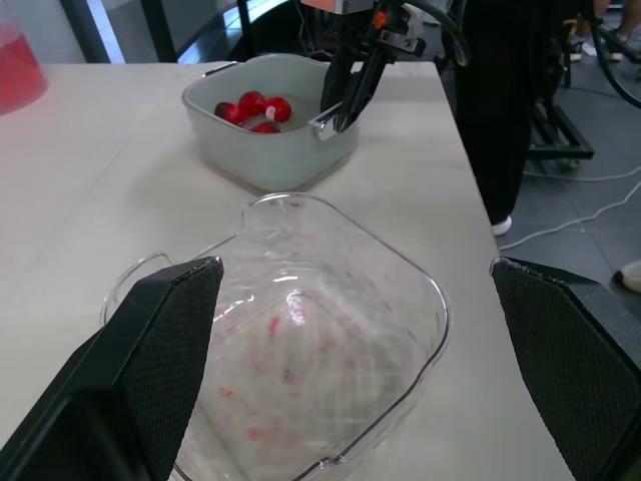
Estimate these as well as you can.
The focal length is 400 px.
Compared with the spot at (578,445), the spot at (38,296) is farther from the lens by 239 mm.
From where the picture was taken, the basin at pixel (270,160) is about 351 mm away.
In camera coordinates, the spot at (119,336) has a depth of 62 mm.
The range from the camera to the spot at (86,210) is 382 mm.
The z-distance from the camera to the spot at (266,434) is 231 mm.
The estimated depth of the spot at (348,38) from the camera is 319 mm.
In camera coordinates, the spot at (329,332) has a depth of 279 mm.
